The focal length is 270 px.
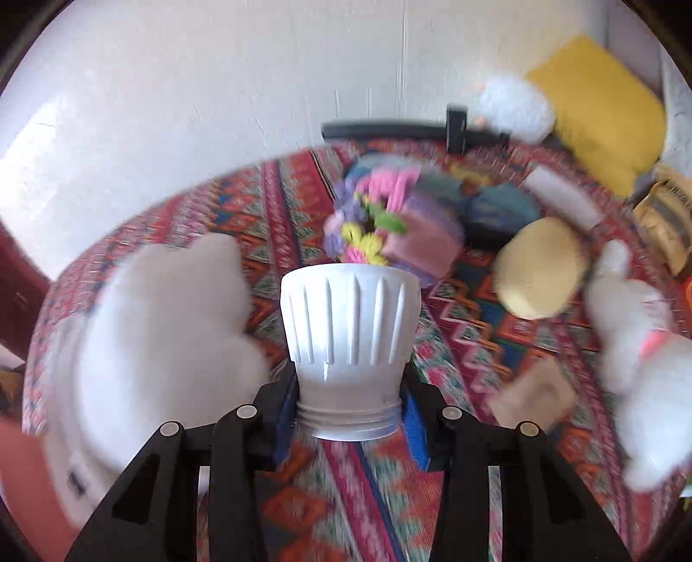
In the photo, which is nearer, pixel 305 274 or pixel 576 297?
pixel 305 274

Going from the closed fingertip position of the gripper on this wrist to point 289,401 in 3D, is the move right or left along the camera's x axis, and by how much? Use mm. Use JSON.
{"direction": "left", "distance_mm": 19}

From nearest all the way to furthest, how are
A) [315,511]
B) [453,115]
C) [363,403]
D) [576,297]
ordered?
[363,403] < [315,511] < [576,297] < [453,115]

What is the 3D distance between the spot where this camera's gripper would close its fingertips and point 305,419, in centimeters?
4.4

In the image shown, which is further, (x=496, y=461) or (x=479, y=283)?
(x=479, y=283)

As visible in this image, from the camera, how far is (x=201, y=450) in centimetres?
6.2

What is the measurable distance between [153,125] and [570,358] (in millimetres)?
668

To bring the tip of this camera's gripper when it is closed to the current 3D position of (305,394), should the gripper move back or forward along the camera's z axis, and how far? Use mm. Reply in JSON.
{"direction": "back", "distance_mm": 35}

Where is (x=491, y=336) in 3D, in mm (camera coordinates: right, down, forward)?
(113, 35, 184)

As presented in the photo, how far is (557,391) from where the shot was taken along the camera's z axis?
0.499ft

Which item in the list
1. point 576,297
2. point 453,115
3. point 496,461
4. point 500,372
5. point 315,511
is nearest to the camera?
point 496,461

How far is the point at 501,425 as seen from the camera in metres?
0.147

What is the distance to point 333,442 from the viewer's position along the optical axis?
155 mm

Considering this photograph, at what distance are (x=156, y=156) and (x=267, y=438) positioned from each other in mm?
549

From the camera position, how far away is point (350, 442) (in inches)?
6.07

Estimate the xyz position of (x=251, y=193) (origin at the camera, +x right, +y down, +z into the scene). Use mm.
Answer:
(-122, -127, 311)

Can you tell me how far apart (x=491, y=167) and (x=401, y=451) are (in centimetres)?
37.3

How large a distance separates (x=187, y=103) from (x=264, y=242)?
1.131 feet

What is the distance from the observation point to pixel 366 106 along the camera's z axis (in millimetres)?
423

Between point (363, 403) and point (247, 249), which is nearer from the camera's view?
point (363, 403)

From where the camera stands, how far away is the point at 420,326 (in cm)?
19.5

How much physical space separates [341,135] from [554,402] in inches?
18.50

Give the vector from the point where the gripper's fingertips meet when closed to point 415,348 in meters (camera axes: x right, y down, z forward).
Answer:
(0.050, 0.006, 0.056)

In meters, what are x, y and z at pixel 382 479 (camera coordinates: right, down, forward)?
(0.023, 0.118, 0.138)

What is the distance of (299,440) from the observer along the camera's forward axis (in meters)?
0.156

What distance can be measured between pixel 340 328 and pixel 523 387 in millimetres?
161

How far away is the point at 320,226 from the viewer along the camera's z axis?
263mm
